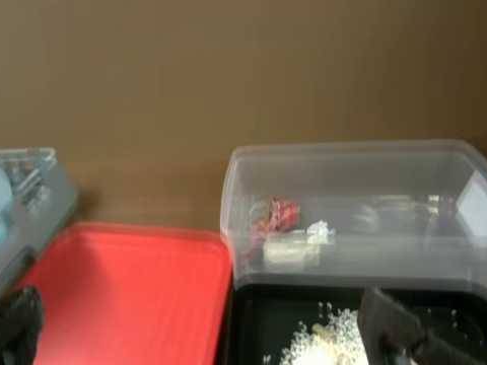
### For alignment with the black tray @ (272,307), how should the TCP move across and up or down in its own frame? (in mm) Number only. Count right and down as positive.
(85, 231)

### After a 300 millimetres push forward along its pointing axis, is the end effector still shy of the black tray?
no

